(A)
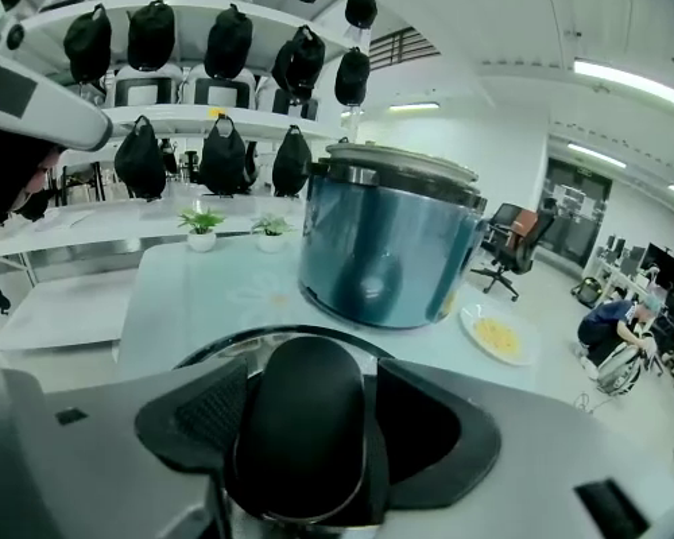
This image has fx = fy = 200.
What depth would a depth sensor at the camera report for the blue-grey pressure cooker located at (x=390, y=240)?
20.3 cm
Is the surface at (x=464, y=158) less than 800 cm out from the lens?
Yes
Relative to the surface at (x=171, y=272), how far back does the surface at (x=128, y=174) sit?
7.3 cm
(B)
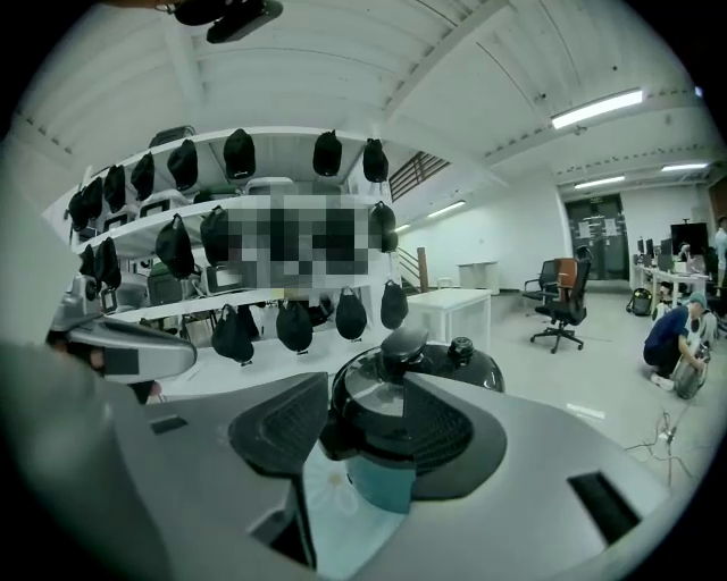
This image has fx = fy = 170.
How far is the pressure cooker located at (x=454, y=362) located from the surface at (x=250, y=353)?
76.6 cm
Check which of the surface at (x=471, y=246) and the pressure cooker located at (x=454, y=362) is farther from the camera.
The surface at (x=471, y=246)
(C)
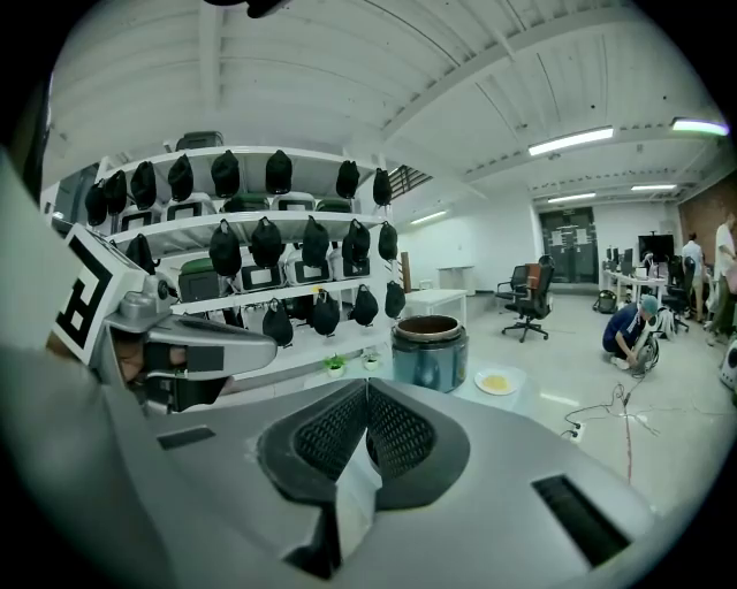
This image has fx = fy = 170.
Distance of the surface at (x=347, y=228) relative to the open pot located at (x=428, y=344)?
104.9 cm
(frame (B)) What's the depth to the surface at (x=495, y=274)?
322.8 cm
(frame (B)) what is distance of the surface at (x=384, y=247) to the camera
87.2 cm
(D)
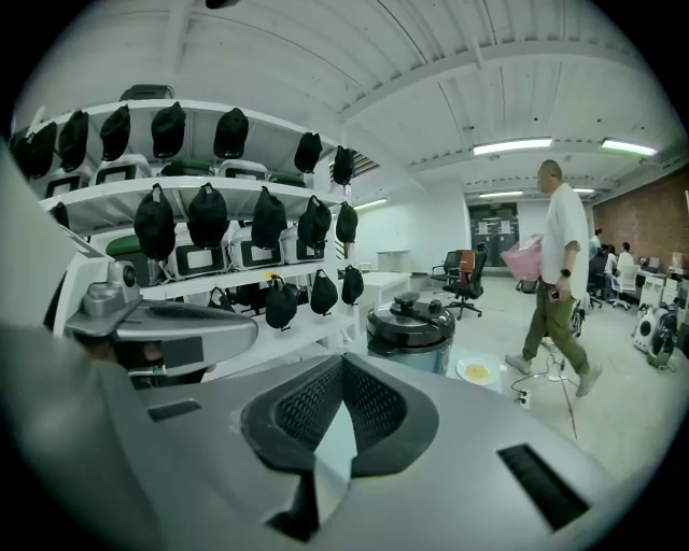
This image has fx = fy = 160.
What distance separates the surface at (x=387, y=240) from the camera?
486.6 cm
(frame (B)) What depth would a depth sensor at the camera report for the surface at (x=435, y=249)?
483.1 cm
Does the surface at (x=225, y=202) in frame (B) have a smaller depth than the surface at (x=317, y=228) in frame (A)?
No
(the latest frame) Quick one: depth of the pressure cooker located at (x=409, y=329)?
36.8 cm
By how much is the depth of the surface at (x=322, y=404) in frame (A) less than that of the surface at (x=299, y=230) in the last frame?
74.3 cm
